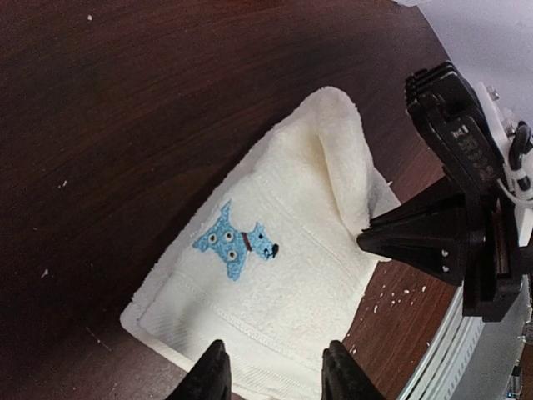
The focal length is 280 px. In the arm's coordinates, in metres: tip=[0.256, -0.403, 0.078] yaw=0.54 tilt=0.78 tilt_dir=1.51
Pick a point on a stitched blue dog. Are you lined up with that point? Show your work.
Stitched blue dog: pixel (230, 243)
Going straight down, the gripper lands at: (229, 325)
Gap right in the picture ≈ 0.000 m
Gap up in the picture ≈ 0.043 m
Picture right, in the arm's axes = (cos(yaw), sin(yaw)) = (cos(0.54), sin(0.54)) = (0.858, 0.514)
Picture up, in the arm's axes = (-sin(yaw), cos(yaw)) = (-0.514, 0.858)
Move = gap right · picture right + gap up · picture up = 0.000 · (0.858, 0.514) + 0.043 · (-0.514, 0.858) = (-0.022, 0.037) m
New position = tip + move = (0.256, -0.403) + (-0.022, 0.037) = (0.234, -0.366) m
Distance to move = √((-0.022)² + 0.037²) = 0.043 m
Lined up (within 0.02 m)? 0.043 ≥ 0.02, so no
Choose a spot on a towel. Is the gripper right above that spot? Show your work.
Towel: pixel (265, 274)
Going straight down, the gripper lands at: (229, 325)
Gap right in the picture ≈ 0.022 m
Gap up in the picture ≈ 0.027 m
Picture right, in the arm's axes = (cos(yaw), sin(yaw)) = (cos(0.54), sin(0.54)) = (0.858, 0.514)
Picture up, in the arm's axes = (-sin(yaw), cos(yaw)) = (-0.514, 0.858)
Move = gap right · picture right + gap up · picture up = 0.022 · (0.858, 0.514) + 0.027 · (-0.514, 0.858) = (0.005, 0.034) m
New position = tip + move = (0.256, -0.403) + (0.005, 0.034) = (0.261, -0.369) m
Distance to move = √(0.005² + 0.034²) = 0.034 m
Lined up (within 0.02 m)? 0.034 ≥ 0.02, so no
